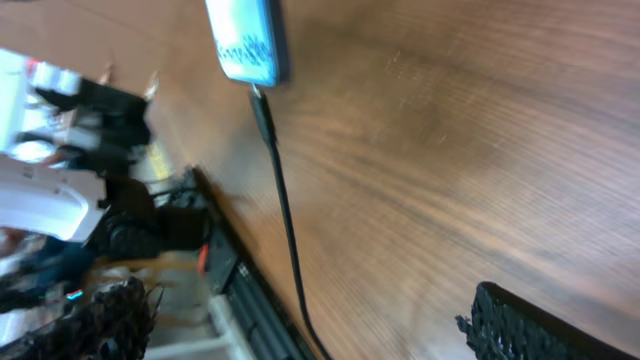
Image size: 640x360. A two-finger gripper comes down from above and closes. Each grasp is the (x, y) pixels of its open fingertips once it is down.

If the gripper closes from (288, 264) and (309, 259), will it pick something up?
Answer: Yes

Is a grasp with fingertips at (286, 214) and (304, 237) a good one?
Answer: Yes

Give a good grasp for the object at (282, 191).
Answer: [[283, 248], [317, 265]]

